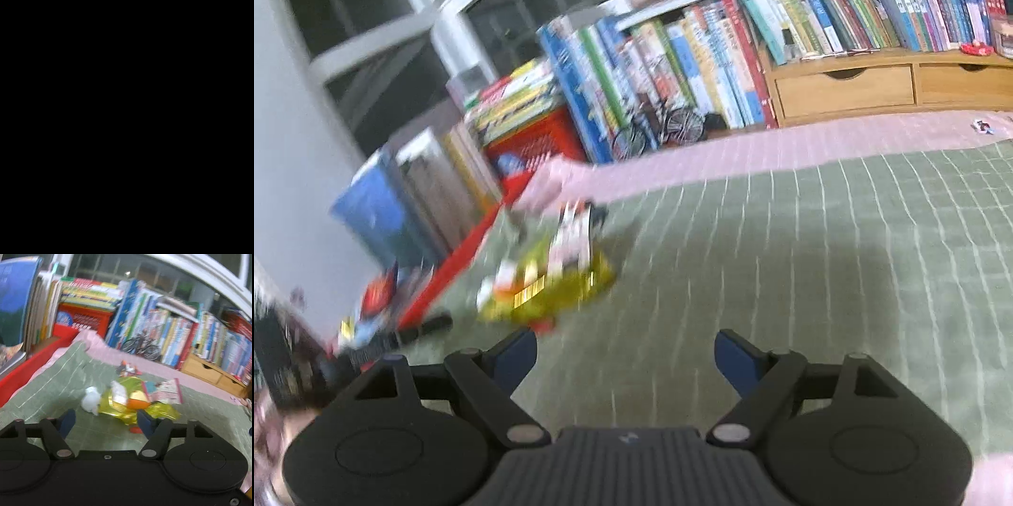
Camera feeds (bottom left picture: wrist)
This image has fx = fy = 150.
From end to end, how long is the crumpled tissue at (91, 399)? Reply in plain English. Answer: I'd put the crumpled tissue at (91, 399) at 4.6 cm.
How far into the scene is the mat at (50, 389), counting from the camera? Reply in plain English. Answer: Looks like 22.6 cm.
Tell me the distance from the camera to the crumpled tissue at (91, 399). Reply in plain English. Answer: Looks like 23.1 cm.
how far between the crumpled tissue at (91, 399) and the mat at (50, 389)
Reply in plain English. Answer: That's roughly 7.0 cm.
